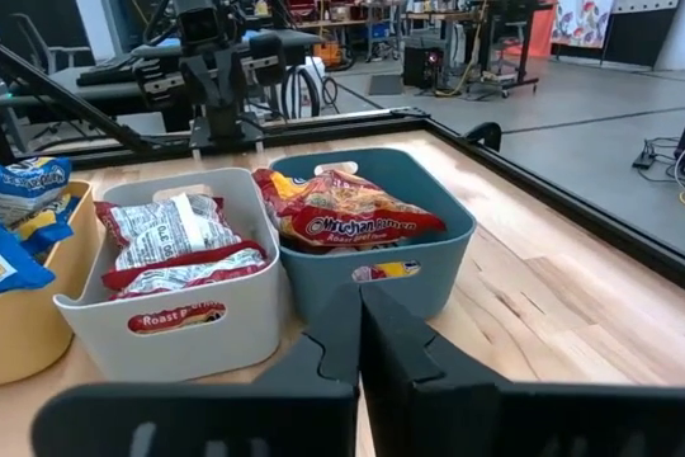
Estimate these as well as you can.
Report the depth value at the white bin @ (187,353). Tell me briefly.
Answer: Roughly 11.3 inches from the viewpoint.
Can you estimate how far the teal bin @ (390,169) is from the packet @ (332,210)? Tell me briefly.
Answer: roughly 6.7 inches
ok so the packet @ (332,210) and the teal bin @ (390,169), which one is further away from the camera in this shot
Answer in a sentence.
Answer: The teal bin, it's more distant.
